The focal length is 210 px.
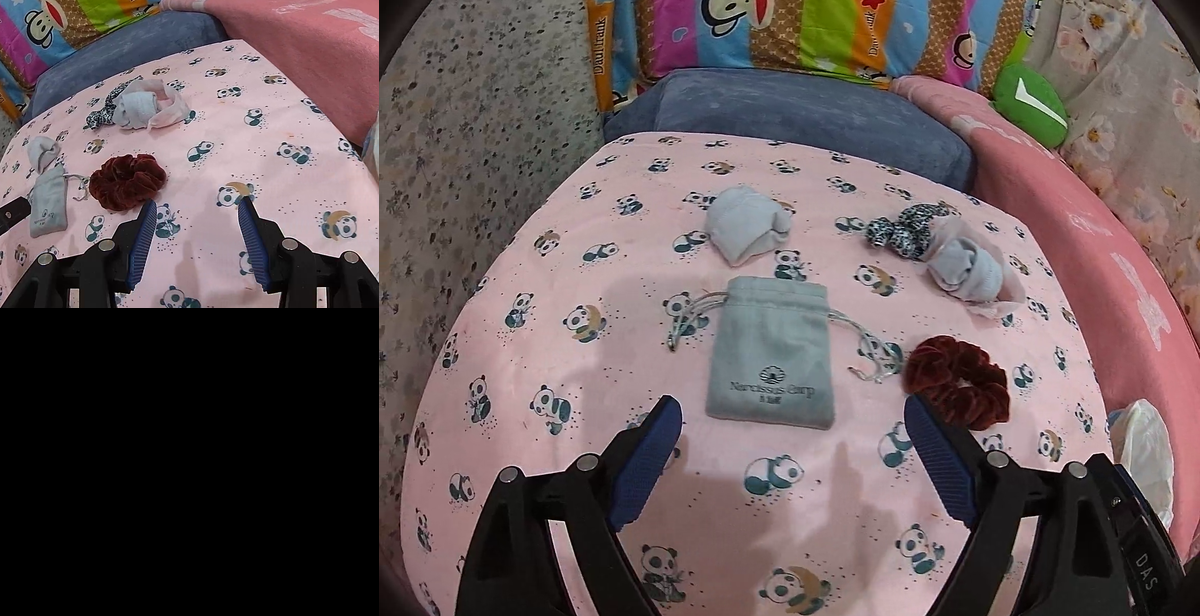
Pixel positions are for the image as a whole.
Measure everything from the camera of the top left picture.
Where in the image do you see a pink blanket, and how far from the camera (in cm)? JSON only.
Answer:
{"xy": [335, 48], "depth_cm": 31.6}

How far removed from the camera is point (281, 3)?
43.2cm

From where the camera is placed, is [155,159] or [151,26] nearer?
[155,159]

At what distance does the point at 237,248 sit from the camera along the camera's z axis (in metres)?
0.164

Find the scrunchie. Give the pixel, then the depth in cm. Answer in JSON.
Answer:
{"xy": [126, 181], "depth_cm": 21.1}

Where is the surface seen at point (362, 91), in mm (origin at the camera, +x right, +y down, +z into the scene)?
(333, -120, 304)

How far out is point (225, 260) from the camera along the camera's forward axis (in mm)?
161

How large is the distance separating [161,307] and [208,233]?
0.079m

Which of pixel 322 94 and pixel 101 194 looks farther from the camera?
pixel 322 94

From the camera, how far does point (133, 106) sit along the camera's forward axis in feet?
0.866

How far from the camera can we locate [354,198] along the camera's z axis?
154 millimetres

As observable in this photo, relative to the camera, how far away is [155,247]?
18.4 cm

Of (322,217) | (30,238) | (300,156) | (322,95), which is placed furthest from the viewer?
(322,95)

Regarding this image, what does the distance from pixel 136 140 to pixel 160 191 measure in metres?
0.093

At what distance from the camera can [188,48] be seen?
2.215ft

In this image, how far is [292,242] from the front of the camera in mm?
74

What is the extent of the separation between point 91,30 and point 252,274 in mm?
1026

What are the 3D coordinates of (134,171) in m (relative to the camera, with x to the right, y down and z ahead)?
(-0.059, 0.018, 0.225)

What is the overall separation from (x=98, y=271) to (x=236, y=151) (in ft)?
0.628
